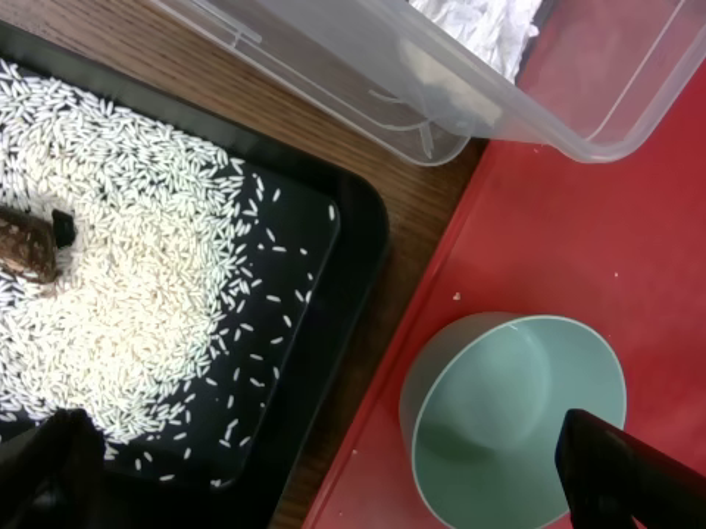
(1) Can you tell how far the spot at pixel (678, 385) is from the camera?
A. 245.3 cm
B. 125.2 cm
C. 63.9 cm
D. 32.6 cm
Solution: D.
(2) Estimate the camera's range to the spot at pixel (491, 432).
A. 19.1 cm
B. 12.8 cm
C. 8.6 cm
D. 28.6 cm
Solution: D.
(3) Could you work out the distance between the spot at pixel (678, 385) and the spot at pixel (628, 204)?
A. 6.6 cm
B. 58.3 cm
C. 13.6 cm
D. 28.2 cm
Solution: C.
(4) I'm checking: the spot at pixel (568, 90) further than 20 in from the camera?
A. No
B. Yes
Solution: A.
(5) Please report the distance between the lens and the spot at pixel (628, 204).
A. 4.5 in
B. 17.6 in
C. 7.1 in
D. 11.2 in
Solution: D.
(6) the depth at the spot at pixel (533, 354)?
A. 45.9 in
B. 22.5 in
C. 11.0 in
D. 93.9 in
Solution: C.
